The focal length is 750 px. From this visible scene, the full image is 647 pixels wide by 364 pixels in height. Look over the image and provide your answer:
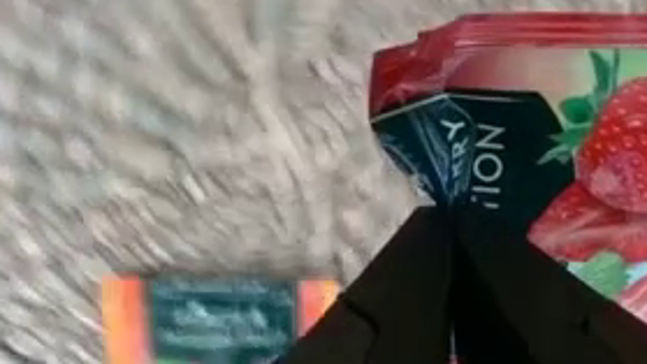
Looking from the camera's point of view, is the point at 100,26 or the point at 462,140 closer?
the point at 462,140

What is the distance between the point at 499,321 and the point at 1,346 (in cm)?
19.6

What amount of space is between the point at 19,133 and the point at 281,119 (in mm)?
72

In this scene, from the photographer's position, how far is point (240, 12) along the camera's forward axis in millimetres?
195

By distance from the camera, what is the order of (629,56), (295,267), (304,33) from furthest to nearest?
1. (295,267)
2. (304,33)
3. (629,56)

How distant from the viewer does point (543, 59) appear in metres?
0.099

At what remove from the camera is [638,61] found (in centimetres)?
9.9

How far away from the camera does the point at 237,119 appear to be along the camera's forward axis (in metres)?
0.205

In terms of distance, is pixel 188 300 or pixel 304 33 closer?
pixel 304 33

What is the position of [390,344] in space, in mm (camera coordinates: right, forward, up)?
(6, 67, -14)

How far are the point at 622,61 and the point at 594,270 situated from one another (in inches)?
1.22

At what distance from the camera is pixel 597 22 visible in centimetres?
9.8

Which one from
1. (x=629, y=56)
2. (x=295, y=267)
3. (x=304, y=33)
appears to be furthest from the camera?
(x=295, y=267)

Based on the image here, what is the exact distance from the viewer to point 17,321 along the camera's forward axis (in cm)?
22.9

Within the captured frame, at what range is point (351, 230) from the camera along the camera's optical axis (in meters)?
0.212

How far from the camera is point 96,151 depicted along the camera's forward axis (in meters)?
0.210

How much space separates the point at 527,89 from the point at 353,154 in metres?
0.106

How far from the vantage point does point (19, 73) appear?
0.673 feet

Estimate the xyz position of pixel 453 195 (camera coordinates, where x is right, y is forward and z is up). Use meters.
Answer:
(0.019, 0.107, -0.002)

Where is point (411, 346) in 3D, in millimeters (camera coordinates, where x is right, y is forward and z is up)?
(8, 67, -14)

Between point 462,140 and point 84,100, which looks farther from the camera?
point 84,100

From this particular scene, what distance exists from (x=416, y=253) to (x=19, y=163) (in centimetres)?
15.7
